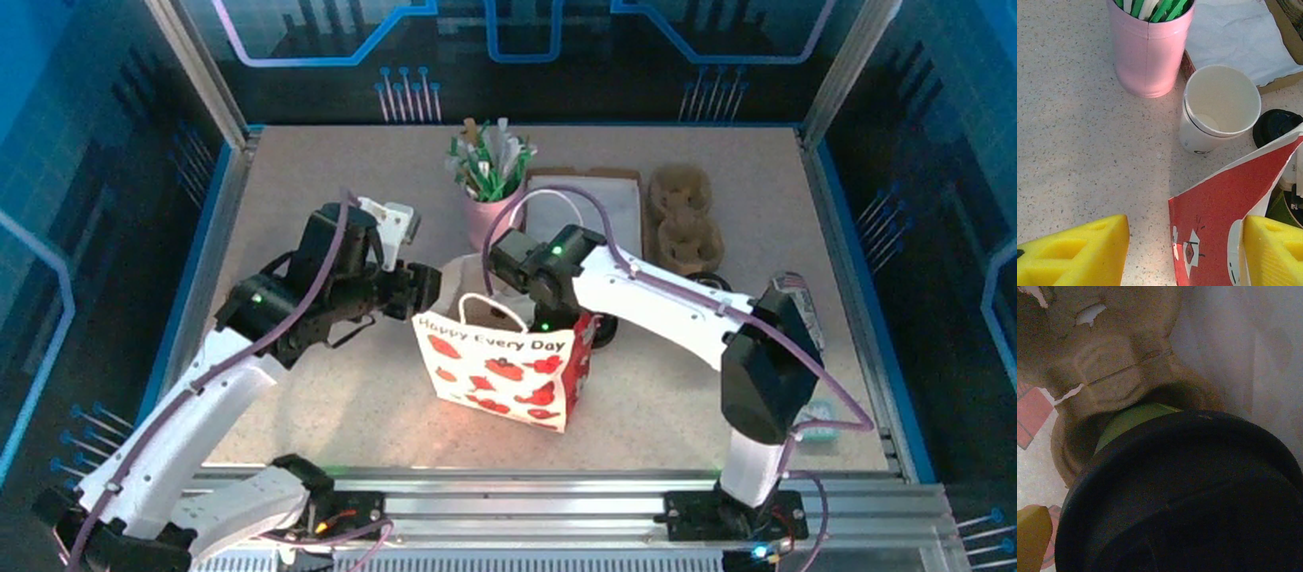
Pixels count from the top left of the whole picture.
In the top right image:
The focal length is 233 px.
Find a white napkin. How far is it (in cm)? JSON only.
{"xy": [1236, 33], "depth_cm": 42.2}
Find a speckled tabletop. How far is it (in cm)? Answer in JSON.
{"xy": [1063, 137], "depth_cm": 33.8}
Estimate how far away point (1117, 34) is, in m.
0.271
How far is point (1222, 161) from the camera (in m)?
0.369
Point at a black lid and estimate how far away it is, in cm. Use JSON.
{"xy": [1277, 125], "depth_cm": 37.3}
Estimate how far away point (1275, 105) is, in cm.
42.2
